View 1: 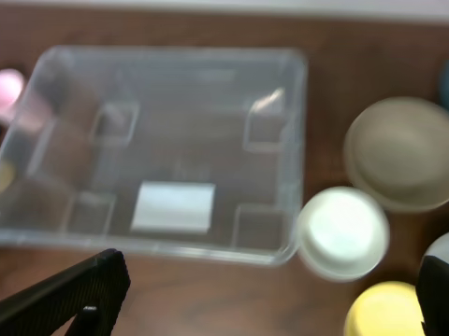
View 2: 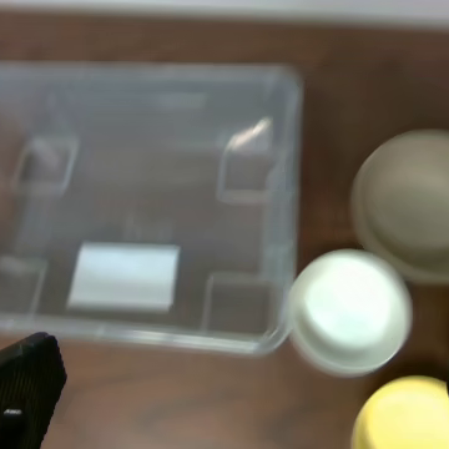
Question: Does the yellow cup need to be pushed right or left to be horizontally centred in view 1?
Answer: left

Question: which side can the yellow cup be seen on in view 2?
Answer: right

